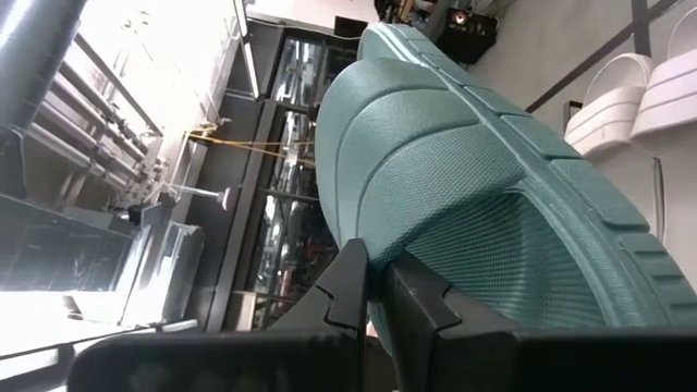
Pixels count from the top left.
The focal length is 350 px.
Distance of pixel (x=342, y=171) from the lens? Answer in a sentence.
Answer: Seen from the camera, pixel (x=342, y=171) lies at a depth of 0.13m.
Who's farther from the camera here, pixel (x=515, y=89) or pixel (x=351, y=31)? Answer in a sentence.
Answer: Out of pixel (x=515, y=89) and pixel (x=351, y=31), the one further from the camera is pixel (x=351, y=31).
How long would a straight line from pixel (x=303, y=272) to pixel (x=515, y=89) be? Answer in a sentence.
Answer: The segment joining pixel (x=303, y=272) and pixel (x=515, y=89) has a length of 3.12m.
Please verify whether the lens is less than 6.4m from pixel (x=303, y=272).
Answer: Yes
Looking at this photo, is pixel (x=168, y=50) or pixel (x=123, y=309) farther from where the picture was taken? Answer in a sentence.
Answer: In this photo, of pixel (x=168, y=50) and pixel (x=123, y=309), the more distant one is pixel (x=168, y=50).
